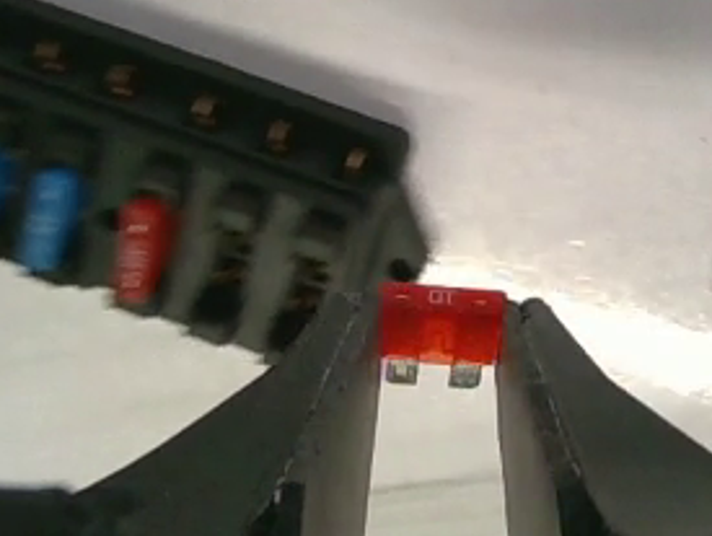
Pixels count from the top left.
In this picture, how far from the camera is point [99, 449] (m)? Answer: 0.260 meters
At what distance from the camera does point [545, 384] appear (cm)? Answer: 10.4 centimeters
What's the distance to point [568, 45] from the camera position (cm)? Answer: 18.8 centimeters
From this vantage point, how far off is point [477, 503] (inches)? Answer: 9.4 inches
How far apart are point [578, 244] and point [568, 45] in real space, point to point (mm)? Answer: 42 millimeters
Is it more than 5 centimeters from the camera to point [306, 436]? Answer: yep
